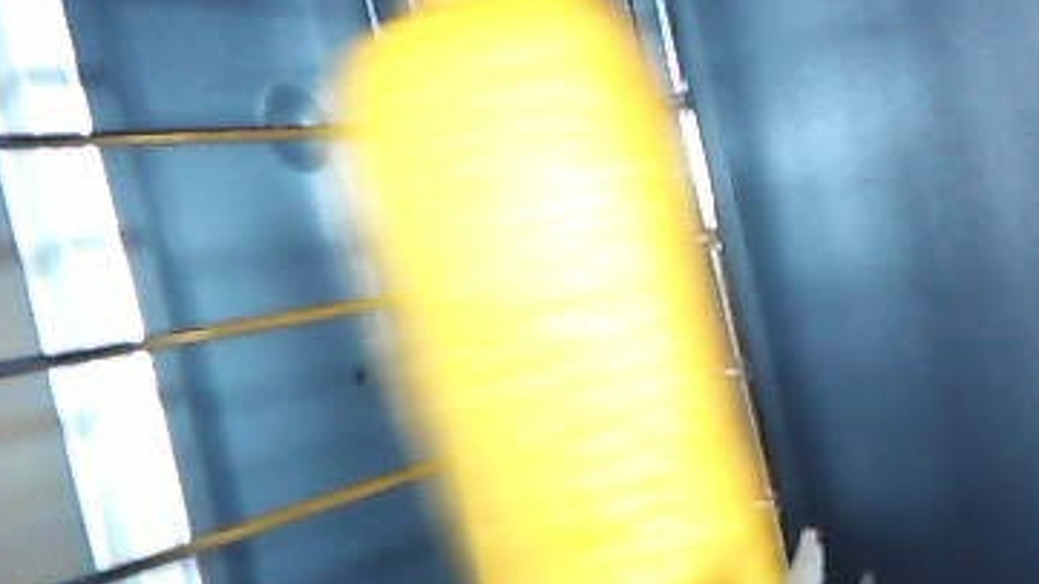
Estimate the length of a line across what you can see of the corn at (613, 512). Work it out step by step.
Real span ≈ 4.1 cm
Edges: (458, 554), (764, 473)
Apparent span = √((764 − 458)² + (554 − 473)²) = 317 px
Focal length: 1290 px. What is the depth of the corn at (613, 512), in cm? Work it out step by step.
Depth = focal length × real span ÷ apparent span = 1290 × 4.1 ÷ 317 = 16.7 cm
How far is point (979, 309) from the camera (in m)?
0.29
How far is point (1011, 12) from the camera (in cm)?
28.1
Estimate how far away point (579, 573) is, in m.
0.16
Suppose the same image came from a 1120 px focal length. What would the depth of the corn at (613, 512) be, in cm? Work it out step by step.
Depth = focal length × real span ÷ apparent span = 1120 × 4.1 ÷ 317 = 14.5 cm
